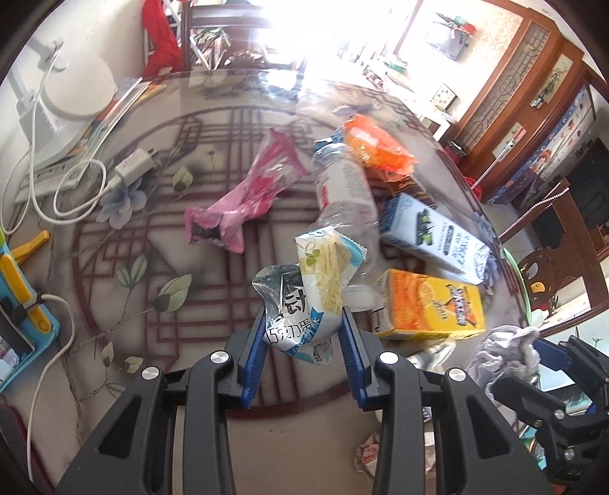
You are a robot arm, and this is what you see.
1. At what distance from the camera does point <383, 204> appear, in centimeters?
28.8 cm or so.
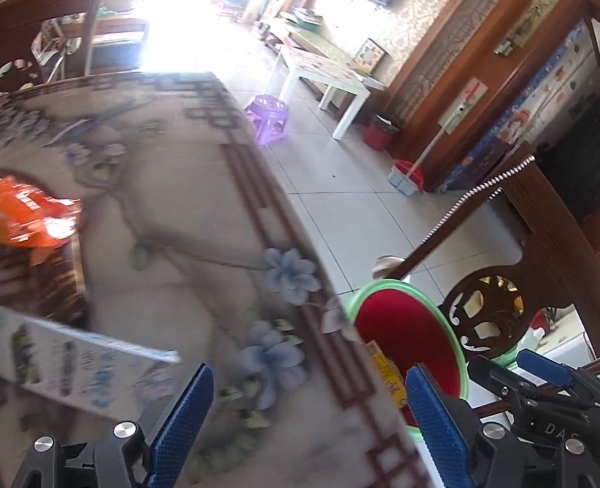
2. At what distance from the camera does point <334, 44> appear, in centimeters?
280.3 cm or so.
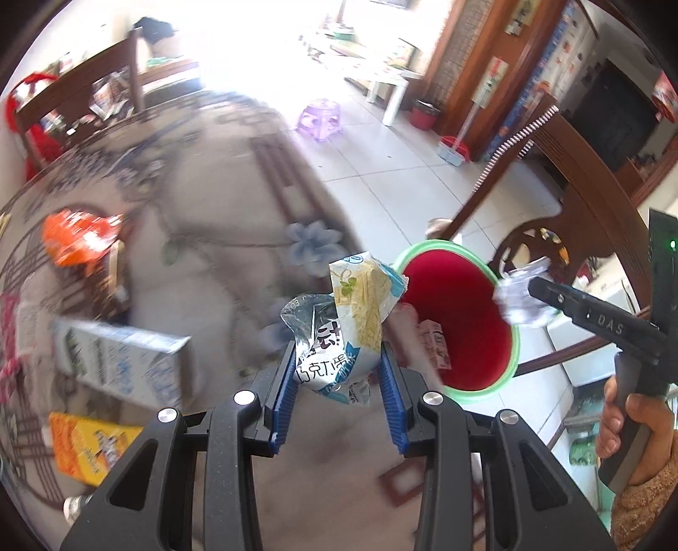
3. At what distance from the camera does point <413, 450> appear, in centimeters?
6.4 cm or so.
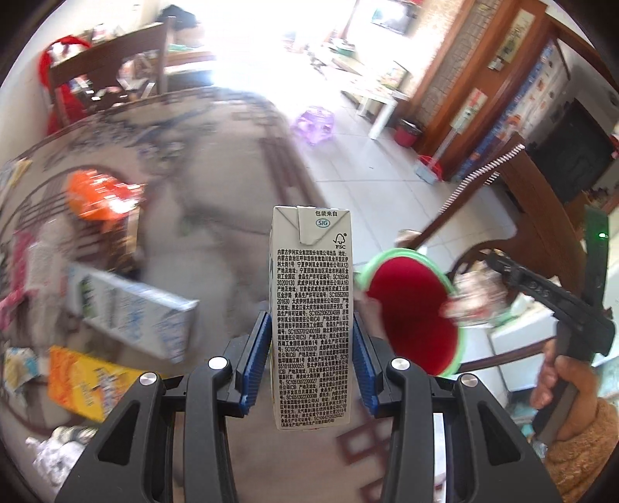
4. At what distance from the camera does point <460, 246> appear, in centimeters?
153.9 cm or so.
